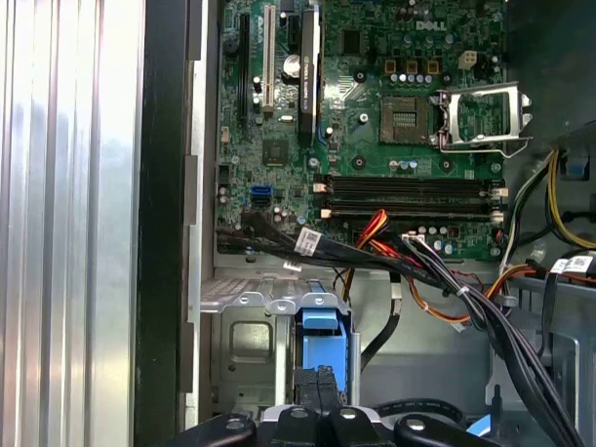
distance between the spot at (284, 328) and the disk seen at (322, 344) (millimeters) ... 20
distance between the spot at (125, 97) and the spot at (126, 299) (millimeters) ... 180
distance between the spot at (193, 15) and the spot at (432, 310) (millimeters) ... 276
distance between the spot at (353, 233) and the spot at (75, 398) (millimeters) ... 284
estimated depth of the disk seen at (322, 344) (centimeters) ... 18.6
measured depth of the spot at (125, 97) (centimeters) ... 34.2
